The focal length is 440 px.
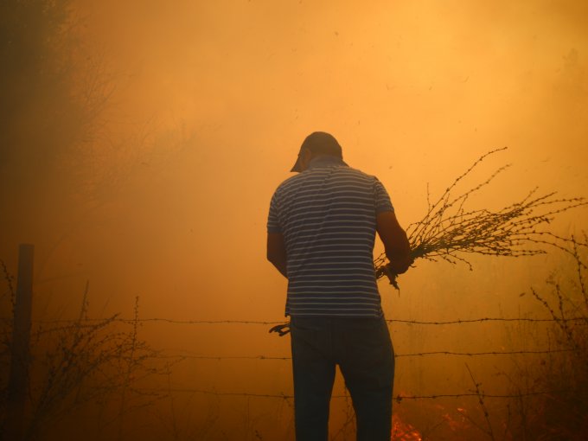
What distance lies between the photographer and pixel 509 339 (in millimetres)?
6466

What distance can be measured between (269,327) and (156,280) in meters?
3.85

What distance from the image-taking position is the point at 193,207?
1527 cm

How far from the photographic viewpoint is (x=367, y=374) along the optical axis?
1937 millimetres

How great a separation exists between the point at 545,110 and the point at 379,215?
20.5 metres

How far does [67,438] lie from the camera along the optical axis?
4.61 metres

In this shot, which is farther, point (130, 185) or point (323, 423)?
point (130, 185)

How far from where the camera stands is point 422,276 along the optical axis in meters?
10.8

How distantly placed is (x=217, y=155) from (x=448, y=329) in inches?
446

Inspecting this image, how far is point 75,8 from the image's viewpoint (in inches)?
381

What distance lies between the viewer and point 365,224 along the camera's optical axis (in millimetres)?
2020

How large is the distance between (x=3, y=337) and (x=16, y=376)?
4500mm

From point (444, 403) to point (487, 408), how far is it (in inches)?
21.2

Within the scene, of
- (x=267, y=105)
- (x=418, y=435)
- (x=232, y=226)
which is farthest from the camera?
(x=267, y=105)

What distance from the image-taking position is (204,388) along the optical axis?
672 cm

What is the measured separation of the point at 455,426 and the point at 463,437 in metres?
0.25

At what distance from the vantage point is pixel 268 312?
12.6 metres

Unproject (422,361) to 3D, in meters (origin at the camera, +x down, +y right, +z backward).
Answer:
(2.15, 1.96, -6.72)

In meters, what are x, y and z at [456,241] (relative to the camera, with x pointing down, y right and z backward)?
(0.16, 1.25, -3.36)

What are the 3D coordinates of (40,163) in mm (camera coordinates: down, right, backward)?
(-1158, -5184, -9111)

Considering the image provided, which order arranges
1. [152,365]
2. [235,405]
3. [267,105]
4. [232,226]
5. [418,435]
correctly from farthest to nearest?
[267,105] > [232,226] > [152,365] > [235,405] > [418,435]

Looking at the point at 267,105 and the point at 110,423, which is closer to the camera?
the point at 110,423

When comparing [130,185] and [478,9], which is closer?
[130,185]
